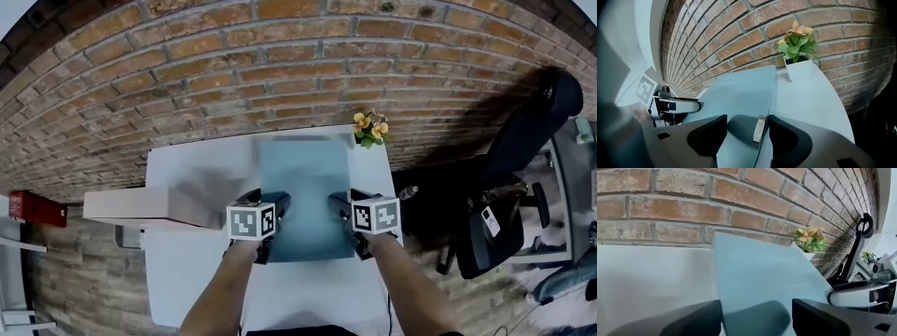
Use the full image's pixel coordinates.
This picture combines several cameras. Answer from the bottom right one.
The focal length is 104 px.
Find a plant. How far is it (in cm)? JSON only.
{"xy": [809, 239], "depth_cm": 30.6}
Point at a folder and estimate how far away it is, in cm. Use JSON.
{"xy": [761, 279], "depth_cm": 10.8}
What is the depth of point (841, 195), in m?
0.378
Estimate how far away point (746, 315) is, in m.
0.080
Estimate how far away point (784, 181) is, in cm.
25.1
